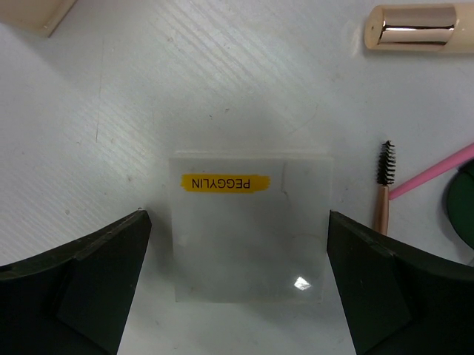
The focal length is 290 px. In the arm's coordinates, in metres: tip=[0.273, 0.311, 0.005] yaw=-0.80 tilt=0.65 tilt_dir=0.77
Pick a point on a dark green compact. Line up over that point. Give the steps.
Dark green compact: pixel (463, 207)
Where the gripper would land: (234, 217)
Gap right in the image ≈ 0.110 m
Gap up in the image ≈ 0.006 m
Image right, in the arm's axes = (cos(yaw), sin(yaw)) = (cos(-0.80), sin(-0.80)) = (0.697, -0.717)
Image up, in the arm's axes = (-sin(yaw), cos(yaw)) = (0.717, 0.697)
Move = gap right × image right + gap up × image up = 0.110 × (0.697, -0.717) + 0.006 × (0.717, 0.697) = (0.081, -0.075) m
Goal = tip + move = (0.273, 0.311) + (0.081, -0.075) = (0.354, 0.236) m
Distance to move = √(0.081² + (-0.075)²) = 0.110 m
Lined up before the move (within 0.02 m)? 0.110 ≥ 0.02, so no
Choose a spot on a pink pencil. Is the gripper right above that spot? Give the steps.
Pink pencil: pixel (437, 173)
Where the gripper would land: (234, 217)
Gap right in the image ≈ 0.099 m
Gap up in the image ≈ 0.022 m
Image right, in the arm's axes = (cos(yaw), sin(yaw)) = (cos(-0.80), sin(-0.80)) = (0.697, -0.717)
Image up, in the arm's axes = (-sin(yaw), cos(yaw)) = (0.717, 0.697)
Move = gap right × image right + gap up × image up = 0.099 × (0.697, -0.717) + 0.022 × (0.717, 0.697) = (0.085, -0.056) m
Goal = tip + move = (0.273, 0.311) + (0.085, -0.056) = (0.358, 0.255) m
Distance to move = √(0.085² + (-0.056)²) = 0.102 m
Lined up (within 0.02 m)? 0.102 ≥ 0.02, so no
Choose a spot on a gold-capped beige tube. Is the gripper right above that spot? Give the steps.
Gold-capped beige tube: pixel (410, 28)
Where the gripper would land: (234, 217)
Gap right in the image ≈ 0.073 m
Gap up in the image ≈ 0.084 m
Image right, in the arm's axes = (cos(yaw), sin(yaw)) = (cos(-0.80), sin(-0.80)) = (0.697, -0.717)
Image up, in the arm's axes = (-sin(yaw), cos(yaw)) = (0.717, 0.697)
Move = gap right × image right + gap up × image up = 0.073 × (0.697, -0.717) + 0.084 × (0.717, 0.697) = (0.111, 0.006) m
Goal = tip + move = (0.273, 0.311) + (0.111, 0.006) = (0.384, 0.317) m
Distance to move = √(0.111² + 0.006²) = 0.111 m
Lined up (within 0.02 m)? 0.111 ≥ 0.02, so no
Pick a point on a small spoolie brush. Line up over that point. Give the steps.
Small spoolie brush: pixel (384, 185)
Where the gripper would land: (234, 217)
Gap right in the image ≈ 0.074 m
Gap up in the image ≈ 0.016 m
Image right, in the arm's axes = (cos(yaw), sin(yaw)) = (cos(-0.80), sin(-0.80)) = (0.697, -0.717)
Image up, in the arm's axes = (-sin(yaw), cos(yaw)) = (0.717, 0.697)
Move = gap right × image right + gap up × image up = 0.074 × (0.697, -0.717) + 0.016 × (0.717, 0.697) = (0.063, -0.042) m
Goal = tip + move = (0.273, 0.311) + (0.063, -0.042) = (0.336, 0.269) m
Distance to move = √(0.063² + (-0.042)²) = 0.076 m
Lined up before the move (within 0.02 m)? 0.076 ≥ 0.02, so no
